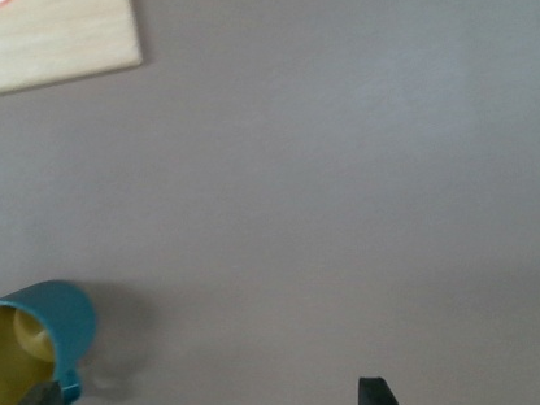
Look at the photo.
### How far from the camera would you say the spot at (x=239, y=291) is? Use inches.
It's roughly 17.2 in from the lens.

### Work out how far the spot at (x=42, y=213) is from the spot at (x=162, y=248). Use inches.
approx 4.4 in

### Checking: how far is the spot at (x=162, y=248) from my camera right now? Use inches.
Somewhere near 17.1 in.

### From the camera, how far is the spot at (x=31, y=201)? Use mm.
Approximately 429 mm.

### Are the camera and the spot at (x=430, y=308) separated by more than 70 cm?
no

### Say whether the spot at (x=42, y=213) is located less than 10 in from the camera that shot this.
no

